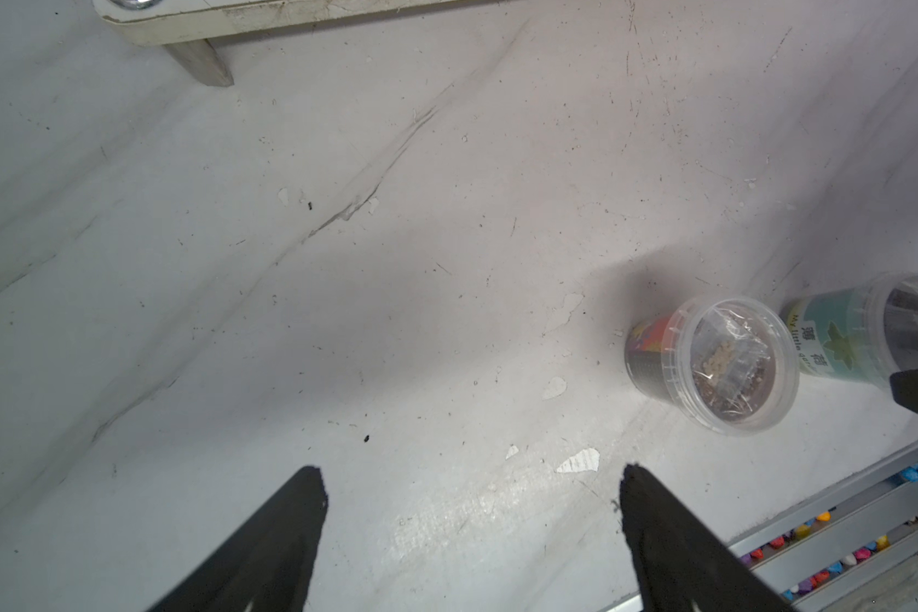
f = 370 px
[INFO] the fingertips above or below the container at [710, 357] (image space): below
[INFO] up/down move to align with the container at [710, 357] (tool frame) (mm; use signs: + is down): 34
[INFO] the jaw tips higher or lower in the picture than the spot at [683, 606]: higher
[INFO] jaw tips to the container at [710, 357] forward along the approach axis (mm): 93
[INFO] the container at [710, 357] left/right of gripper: right
